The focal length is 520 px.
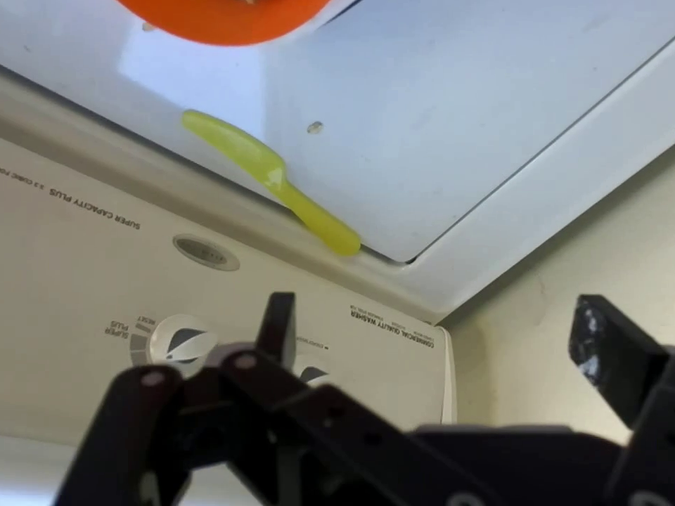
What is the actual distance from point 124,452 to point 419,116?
0.978 feet

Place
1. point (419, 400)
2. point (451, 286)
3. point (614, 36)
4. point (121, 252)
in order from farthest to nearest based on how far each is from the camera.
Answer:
point (451, 286)
point (419, 400)
point (614, 36)
point (121, 252)

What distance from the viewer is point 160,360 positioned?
0.300 m

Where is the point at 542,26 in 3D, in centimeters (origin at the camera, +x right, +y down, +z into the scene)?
(12.3, -13.7, 31.2)

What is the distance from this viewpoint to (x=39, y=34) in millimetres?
270

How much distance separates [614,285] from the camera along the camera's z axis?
1.539 ft

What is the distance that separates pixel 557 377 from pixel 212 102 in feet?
1.280

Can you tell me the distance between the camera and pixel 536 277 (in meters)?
0.531

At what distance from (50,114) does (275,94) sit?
132mm

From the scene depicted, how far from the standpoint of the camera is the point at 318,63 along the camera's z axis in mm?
302

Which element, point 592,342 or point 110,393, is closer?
point 110,393

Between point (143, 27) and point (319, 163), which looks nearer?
point (143, 27)

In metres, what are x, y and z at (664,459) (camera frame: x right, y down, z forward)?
(0.050, 0.031, 0.078)

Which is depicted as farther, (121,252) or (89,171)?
(89,171)

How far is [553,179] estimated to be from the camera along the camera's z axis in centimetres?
40.8

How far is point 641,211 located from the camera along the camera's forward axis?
47.1 cm

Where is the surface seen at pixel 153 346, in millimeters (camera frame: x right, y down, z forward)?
(-109, 55, 304)

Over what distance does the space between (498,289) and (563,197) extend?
161 millimetres

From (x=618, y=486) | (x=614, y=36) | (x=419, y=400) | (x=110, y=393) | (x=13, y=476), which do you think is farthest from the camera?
(x=419, y=400)

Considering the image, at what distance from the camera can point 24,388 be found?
26.4 cm

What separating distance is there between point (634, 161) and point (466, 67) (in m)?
0.182

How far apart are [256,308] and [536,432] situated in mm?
279

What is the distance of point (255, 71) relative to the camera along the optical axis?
30.0 centimetres
